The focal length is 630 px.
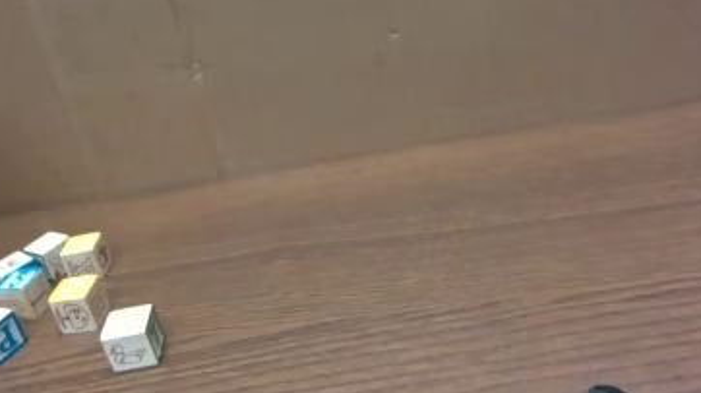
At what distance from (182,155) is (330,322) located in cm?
30.7

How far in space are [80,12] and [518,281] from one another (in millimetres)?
461

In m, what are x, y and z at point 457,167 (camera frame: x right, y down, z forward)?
(0.094, -0.026, 0.579)

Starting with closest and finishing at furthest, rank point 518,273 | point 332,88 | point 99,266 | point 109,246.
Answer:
point 518,273, point 99,266, point 109,246, point 332,88

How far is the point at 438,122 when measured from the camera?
62.7 centimetres

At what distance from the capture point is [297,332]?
16.11 inches

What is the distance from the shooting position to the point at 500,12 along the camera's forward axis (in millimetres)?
580

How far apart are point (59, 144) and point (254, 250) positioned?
286 mm

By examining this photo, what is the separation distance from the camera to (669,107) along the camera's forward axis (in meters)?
0.613

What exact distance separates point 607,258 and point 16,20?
1.829 feet

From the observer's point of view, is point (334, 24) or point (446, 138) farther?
point (446, 138)

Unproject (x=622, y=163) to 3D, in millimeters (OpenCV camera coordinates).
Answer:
(217, -27, 534)

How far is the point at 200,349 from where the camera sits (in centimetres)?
40.8

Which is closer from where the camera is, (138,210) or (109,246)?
(109,246)

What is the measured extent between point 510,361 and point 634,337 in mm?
67

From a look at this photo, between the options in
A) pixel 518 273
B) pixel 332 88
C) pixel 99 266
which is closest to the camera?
pixel 518 273

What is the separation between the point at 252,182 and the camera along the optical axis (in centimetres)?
63.0

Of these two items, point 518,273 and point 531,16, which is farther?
point 531,16

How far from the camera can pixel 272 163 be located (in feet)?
2.121

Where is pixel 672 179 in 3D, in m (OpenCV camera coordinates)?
(0.238, -0.013, 0.499)

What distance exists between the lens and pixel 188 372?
39.0cm

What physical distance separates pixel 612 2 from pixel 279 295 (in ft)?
1.284

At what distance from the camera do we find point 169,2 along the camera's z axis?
0.571 m
